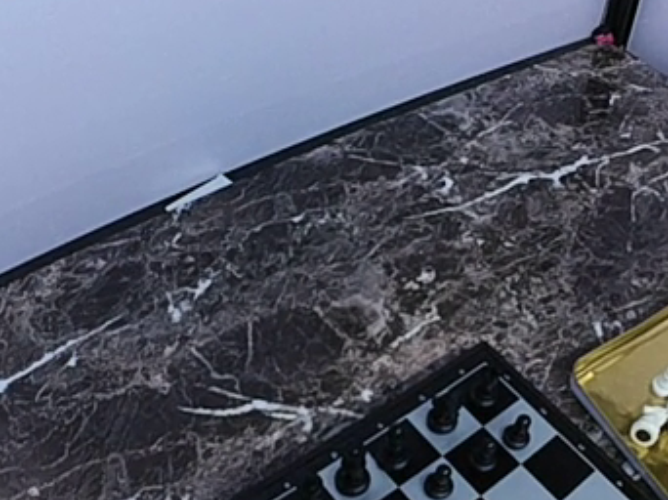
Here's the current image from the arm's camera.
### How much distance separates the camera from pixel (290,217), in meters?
0.517 m.

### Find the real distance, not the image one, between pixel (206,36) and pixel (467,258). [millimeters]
258 mm.

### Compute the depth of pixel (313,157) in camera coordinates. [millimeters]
570 mm.

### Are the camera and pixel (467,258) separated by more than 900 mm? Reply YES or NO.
NO.

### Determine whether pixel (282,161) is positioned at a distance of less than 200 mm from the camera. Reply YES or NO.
NO.

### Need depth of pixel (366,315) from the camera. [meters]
0.448 m.

